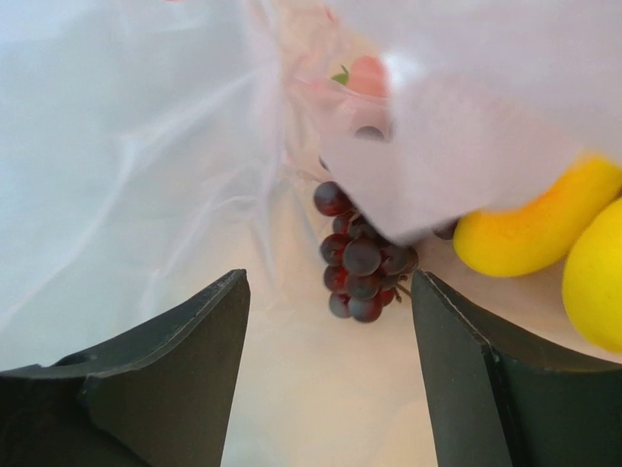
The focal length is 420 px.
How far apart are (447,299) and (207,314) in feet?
0.201

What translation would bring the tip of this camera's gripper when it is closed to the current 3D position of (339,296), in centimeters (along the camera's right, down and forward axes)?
(1.2, 2.2, 11.0)

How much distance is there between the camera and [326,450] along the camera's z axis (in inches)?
12.82

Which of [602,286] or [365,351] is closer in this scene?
[602,286]

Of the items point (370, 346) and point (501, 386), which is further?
point (370, 346)

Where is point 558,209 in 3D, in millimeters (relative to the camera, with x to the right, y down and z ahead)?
(108, -10, 176)

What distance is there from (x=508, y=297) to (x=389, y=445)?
5.38 inches

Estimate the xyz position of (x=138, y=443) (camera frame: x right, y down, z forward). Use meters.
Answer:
(-0.028, 0.034, 0.069)

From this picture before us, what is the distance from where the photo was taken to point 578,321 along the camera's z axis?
0.164m

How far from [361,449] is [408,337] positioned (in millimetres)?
97

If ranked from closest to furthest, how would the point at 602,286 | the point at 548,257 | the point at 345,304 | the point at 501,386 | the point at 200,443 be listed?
1. the point at 501,386
2. the point at 200,443
3. the point at 602,286
4. the point at 548,257
5. the point at 345,304

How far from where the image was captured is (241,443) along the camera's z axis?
1.279ft

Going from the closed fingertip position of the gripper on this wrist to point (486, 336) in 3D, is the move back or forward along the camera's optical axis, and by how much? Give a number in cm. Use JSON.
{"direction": "back", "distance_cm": 6.6}

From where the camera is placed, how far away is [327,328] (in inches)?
12.77

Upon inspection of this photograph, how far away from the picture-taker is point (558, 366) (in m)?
0.063

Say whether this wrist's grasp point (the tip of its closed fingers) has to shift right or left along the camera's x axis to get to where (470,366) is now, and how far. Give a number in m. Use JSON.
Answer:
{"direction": "right", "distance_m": 0.026}

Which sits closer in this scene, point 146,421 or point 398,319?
point 146,421

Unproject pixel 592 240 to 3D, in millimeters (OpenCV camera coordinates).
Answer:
(113, 3, 162)

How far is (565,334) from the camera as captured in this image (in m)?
0.218

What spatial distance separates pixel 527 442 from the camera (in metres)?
0.061

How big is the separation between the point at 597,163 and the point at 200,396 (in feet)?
0.578

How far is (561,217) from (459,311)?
0.109 meters

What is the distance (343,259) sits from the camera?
0.768ft

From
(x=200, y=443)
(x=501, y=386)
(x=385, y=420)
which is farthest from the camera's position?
(x=385, y=420)

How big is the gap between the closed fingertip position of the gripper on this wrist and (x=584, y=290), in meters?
0.103

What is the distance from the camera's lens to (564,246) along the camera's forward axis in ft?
0.601
